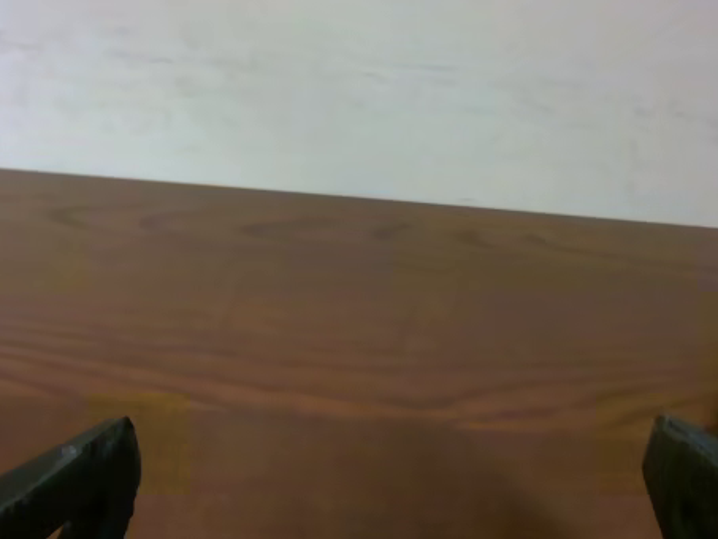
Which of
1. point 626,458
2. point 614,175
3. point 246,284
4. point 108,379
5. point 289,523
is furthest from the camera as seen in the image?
point 614,175

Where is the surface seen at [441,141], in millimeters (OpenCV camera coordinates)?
(93, -142, 569)

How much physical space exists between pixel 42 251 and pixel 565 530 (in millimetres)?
474

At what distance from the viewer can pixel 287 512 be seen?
10.49 inches

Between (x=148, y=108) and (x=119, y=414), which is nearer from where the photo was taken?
(x=119, y=414)

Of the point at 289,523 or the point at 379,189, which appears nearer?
the point at 289,523

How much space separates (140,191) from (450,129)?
35.9cm

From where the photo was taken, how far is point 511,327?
1.356 ft

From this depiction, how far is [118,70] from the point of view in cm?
55.8

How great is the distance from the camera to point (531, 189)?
587 mm

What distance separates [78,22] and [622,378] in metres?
0.607

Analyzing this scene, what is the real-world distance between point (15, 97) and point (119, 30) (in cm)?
15.1

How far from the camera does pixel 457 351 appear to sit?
384mm

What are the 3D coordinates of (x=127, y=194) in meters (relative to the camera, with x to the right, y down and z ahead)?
(-0.258, -0.084, 0.591)

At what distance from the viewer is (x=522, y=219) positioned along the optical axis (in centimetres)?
59.1

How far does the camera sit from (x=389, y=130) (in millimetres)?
567

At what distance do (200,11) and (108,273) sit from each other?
0.276 meters

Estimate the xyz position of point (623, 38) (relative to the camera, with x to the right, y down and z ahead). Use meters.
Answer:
(0.267, -0.232, 0.499)

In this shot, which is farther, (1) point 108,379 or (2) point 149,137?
(2) point 149,137

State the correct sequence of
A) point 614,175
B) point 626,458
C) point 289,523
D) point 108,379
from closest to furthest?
point 289,523, point 626,458, point 108,379, point 614,175

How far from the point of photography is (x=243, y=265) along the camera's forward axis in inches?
18.65

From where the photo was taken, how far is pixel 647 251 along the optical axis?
1.775 feet

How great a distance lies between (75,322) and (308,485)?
22.8 cm
